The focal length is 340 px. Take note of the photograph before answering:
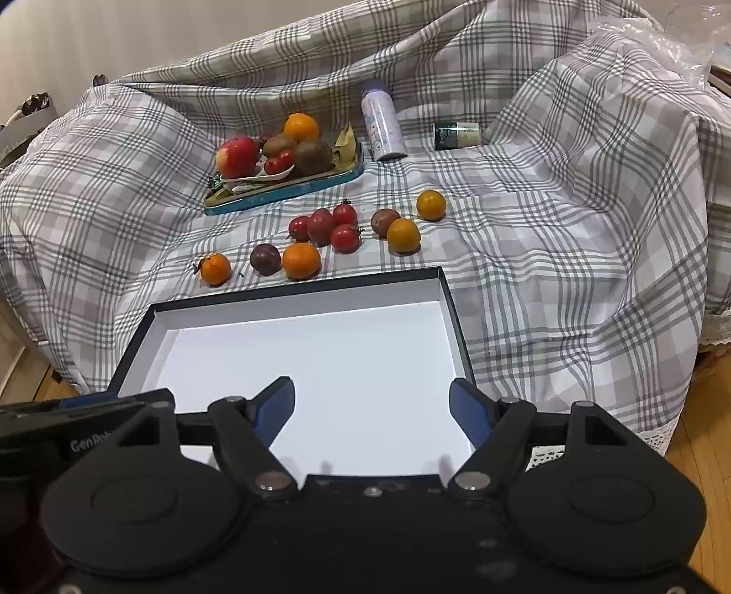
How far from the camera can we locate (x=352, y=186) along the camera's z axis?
0.536 m

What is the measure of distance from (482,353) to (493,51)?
21.82 inches

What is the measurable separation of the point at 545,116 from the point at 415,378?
1.674ft

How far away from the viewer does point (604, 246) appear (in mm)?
351

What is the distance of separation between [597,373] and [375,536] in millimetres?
369

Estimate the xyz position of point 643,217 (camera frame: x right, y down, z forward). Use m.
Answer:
(0.293, -0.093, 0.278)

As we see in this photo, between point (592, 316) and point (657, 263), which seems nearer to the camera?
point (657, 263)

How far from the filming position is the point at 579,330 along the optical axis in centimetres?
33.8

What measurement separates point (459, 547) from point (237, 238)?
0.509 meters

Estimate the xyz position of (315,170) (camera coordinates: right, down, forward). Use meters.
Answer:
(-0.099, -0.218, 0.533)

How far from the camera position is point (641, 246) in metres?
0.282

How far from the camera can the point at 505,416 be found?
0.268 feet

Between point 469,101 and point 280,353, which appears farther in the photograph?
point 469,101

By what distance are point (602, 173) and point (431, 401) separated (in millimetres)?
343

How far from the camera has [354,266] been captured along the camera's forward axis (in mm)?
394

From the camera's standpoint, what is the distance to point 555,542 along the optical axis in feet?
0.122

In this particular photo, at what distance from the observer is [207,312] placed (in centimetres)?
34.8

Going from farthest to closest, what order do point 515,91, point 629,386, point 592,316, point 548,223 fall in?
point 515,91 > point 548,223 > point 592,316 > point 629,386

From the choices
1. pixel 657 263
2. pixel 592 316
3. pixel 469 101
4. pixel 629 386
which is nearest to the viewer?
pixel 657 263

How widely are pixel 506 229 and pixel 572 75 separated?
293mm

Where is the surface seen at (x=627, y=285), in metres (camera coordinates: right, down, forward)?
(0.276, -0.018, 0.299)

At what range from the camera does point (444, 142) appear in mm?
622

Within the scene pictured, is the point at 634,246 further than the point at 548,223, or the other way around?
the point at 548,223
